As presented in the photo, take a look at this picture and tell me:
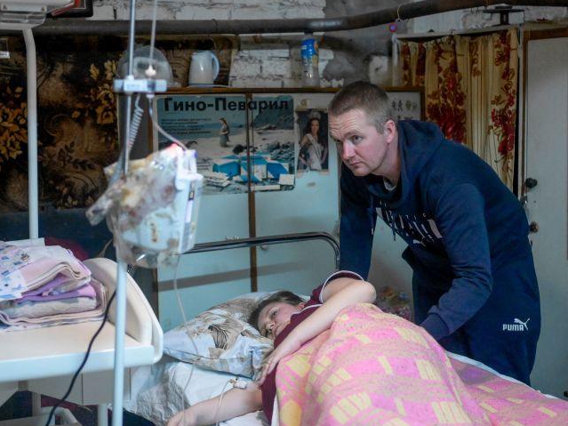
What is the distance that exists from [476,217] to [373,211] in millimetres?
438

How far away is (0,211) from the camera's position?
3.32 metres

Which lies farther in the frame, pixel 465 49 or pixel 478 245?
pixel 465 49

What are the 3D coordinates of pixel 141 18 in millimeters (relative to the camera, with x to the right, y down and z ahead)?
(-626, -857, 3551)

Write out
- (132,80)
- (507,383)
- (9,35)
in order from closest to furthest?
(132,80) → (507,383) → (9,35)

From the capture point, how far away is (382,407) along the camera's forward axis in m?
1.72

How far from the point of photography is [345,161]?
2.31 meters

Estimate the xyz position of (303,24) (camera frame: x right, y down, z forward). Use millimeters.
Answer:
(90, -866, 3695)

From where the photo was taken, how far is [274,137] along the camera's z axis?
139 inches

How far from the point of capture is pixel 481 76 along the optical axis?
3.46 metres

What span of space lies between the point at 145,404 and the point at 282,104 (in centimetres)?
153

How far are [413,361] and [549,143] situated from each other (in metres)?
1.62

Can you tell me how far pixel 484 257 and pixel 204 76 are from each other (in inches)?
69.9

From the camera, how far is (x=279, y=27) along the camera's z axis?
364cm

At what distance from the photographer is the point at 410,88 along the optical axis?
12.5 ft

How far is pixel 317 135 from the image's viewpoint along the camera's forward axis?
3.64 meters

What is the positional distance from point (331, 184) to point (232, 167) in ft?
1.62

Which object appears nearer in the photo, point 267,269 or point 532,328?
point 532,328

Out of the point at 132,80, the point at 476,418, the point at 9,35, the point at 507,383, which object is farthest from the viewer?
the point at 9,35

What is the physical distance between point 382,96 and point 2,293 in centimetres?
115

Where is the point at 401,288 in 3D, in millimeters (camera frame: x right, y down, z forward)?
(566, 364, 3915)

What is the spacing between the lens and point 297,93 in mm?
3545

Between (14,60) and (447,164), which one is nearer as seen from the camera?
(447,164)
